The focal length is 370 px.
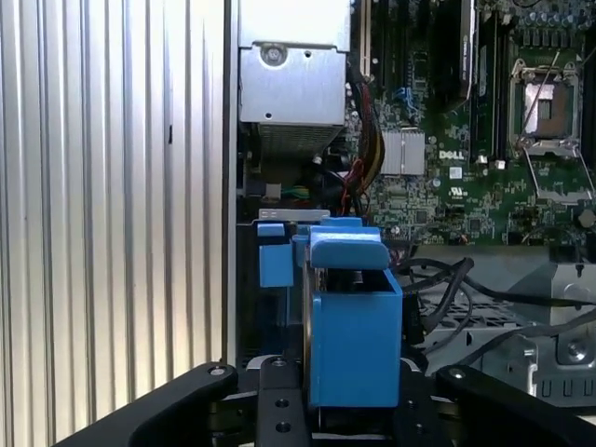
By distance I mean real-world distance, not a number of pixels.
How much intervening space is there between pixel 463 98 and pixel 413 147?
0.067m

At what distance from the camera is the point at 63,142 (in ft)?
1.163

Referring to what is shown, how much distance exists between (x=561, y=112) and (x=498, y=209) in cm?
12.2

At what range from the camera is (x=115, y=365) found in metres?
0.366

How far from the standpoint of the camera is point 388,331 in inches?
3.68

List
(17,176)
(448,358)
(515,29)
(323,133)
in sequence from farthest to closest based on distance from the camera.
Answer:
(515,29)
(17,176)
(448,358)
(323,133)

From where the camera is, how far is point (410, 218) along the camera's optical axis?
1.228 feet

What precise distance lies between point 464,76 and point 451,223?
144 mm

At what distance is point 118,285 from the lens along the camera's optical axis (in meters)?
0.364

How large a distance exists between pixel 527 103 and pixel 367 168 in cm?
21.0

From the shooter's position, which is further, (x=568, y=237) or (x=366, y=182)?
(x=568, y=237)

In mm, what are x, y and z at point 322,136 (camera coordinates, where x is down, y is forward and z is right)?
(-61, 245, 17)

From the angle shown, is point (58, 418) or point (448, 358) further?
point (58, 418)

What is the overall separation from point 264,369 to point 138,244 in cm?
29.7

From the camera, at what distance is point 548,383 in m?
0.306

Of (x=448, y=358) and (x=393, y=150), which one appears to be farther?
(x=393, y=150)

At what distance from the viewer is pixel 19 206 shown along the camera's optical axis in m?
0.351

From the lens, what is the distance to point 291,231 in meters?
0.230

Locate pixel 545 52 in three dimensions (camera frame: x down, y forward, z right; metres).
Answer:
(-0.183, 0.379, 0.258)

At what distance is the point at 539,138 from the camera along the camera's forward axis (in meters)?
0.381

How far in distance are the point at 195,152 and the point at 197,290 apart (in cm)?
13.9

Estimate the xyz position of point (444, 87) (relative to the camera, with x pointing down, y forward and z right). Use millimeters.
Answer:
(-127, 328, 132)

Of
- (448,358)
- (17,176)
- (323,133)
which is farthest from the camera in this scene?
(17,176)
